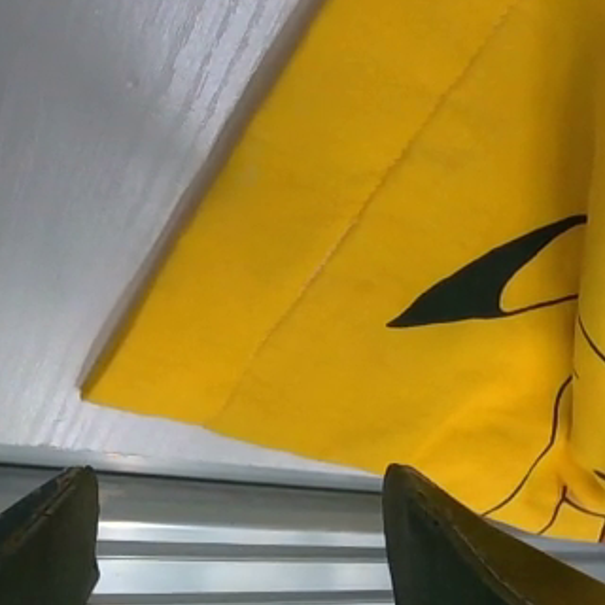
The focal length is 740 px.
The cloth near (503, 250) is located 11cm from the end effector's fingertips.
